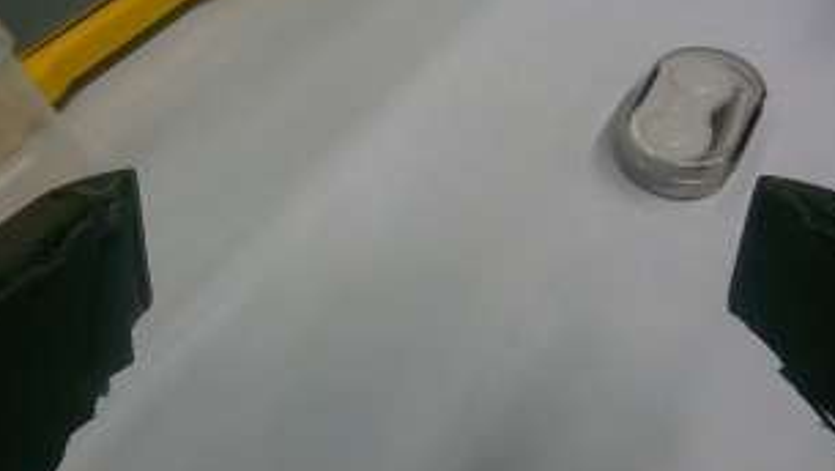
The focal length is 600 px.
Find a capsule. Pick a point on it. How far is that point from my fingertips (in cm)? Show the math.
Where the fingertips would meet: at (434, 212), depth ≈ 11.4 cm
Capsule: at (688, 121), depth ≈ 20.8 cm
Ahead = object depth - fingertip depth = 20.8 - 11.4 = 9.4 cm
Right of the fingertips ≈ 9.8 cm
Down from the fingertips ≈ -2.5 cm
Total distance = sqrt(ahead^2 + right^2 + down^2) = sqrt(9.4^2 + 9.8^2 + (-2.5)^2) = 13.8 cm
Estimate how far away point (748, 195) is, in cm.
20.8
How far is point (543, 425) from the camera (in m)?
0.171
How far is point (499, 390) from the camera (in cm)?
17.8
